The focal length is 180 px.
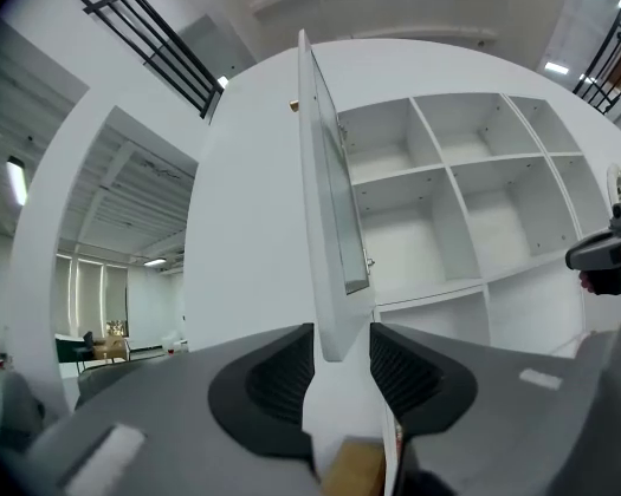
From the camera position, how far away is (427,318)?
52.2 cm

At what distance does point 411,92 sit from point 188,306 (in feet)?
5.697

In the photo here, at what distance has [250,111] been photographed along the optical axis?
3.603 ft

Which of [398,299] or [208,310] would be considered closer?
[398,299]

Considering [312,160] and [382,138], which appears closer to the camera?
[312,160]

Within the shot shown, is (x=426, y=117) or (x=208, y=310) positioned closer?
(x=426, y=117)

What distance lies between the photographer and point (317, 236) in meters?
0.129

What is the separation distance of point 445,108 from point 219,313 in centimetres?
133.5

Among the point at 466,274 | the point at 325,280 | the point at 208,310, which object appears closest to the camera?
the point at 325,280

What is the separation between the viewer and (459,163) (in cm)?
34.5

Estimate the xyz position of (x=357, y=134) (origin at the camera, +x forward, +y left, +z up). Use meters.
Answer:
(0.612, -0.176, 0.454)

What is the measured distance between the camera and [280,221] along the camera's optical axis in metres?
0.786

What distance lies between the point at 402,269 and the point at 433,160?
0.380 metres

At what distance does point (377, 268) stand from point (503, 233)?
52.0 cm

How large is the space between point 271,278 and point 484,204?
3.012 feet

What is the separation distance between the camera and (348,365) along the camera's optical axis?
569 mm

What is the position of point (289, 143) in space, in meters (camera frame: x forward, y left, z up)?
(0.869, 0.126, 0.553)

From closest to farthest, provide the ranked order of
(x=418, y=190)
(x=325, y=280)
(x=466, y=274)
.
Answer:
(x=325, y=280) → (x=466, y=274) → (x=418, y=190)

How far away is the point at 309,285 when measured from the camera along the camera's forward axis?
682mm

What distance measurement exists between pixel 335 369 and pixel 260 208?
76.0cm

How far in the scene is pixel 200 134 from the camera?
3.958ft

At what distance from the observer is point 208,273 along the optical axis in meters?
0.914

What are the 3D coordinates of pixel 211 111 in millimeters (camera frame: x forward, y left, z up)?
(1426, 1033, 1326)
